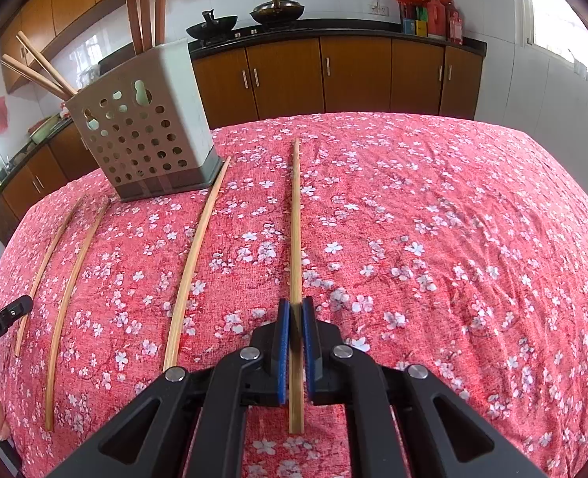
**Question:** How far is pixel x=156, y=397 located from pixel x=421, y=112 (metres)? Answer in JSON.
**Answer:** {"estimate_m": 1.673}

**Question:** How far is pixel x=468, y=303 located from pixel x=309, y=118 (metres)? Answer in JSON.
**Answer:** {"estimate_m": 0.289}

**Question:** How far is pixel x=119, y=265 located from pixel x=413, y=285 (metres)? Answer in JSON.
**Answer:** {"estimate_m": 0.215}

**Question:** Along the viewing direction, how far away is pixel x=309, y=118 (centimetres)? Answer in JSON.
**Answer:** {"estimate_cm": 30.1}

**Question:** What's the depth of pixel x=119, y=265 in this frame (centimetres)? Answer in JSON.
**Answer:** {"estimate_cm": 16.2}

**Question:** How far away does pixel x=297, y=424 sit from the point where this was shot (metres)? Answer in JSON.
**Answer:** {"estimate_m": 0.086}

